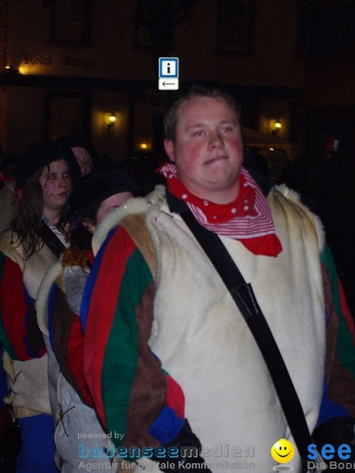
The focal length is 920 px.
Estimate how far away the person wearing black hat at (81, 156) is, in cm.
631.2
